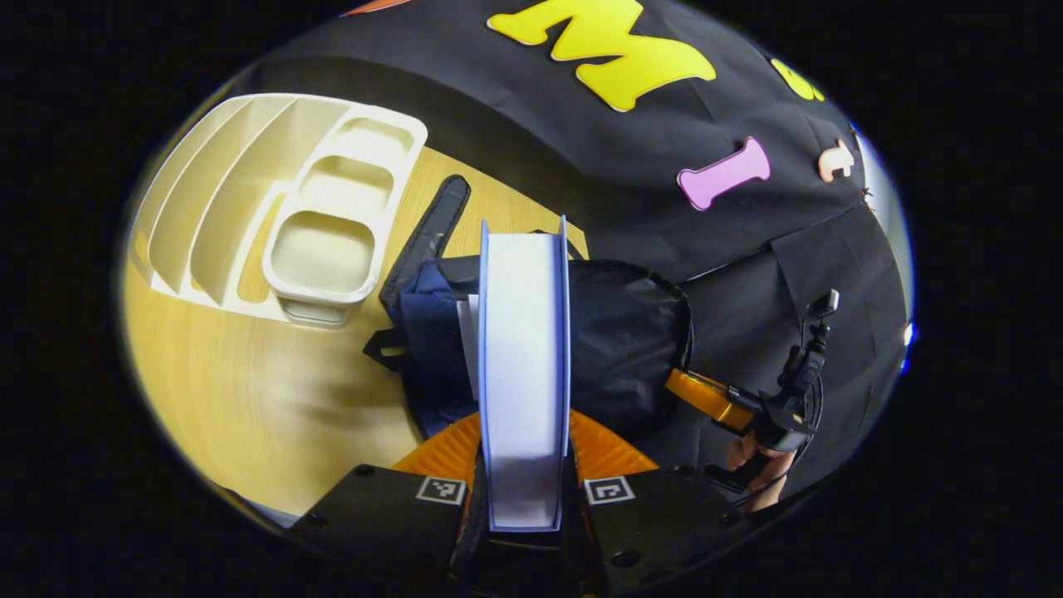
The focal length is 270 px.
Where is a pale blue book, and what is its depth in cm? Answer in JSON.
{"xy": [523, 365], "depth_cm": 10.5}
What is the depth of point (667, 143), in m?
0.418
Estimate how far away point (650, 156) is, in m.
0.458
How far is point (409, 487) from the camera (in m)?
0.057
